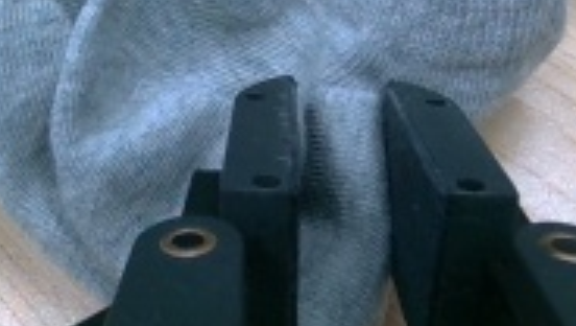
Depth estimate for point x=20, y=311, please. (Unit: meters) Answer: 0.111m
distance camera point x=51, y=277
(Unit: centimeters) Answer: 11.2cm
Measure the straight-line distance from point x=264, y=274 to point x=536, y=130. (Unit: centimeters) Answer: 7.1cm
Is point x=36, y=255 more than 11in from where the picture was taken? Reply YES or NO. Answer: NO
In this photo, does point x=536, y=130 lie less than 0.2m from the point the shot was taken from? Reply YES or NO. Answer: YES
